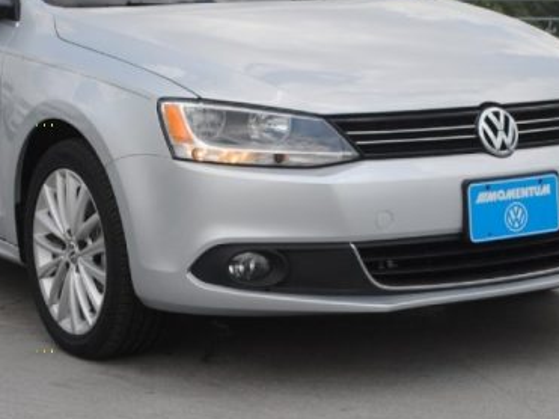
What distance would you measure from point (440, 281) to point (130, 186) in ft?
3.11

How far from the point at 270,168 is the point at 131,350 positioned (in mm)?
872

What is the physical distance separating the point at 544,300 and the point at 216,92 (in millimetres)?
1833

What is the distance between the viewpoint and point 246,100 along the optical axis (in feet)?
14.5

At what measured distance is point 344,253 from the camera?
440 centimetres

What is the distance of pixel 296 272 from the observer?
4443 millimetres

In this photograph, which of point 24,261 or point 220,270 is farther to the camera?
point 24,261

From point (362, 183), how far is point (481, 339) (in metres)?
1.06

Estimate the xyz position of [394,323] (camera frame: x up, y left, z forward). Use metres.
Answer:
(-0.39, -0.39, 5.38)

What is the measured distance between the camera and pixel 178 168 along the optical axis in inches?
173

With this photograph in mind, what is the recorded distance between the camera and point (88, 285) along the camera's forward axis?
485cm

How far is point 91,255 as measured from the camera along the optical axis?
4815 mm

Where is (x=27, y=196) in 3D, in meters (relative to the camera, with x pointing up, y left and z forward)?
(0.04, 0.83, 5.12)

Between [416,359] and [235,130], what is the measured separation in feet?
3.33

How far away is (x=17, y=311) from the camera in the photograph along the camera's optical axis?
5.70 m

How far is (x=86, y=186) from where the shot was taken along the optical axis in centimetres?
474

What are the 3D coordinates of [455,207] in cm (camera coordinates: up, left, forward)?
(1, -50, 443)

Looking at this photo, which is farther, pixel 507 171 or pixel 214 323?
pixel 214 323

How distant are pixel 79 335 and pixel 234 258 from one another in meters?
0.74

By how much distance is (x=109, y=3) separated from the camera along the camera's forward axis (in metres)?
5.16
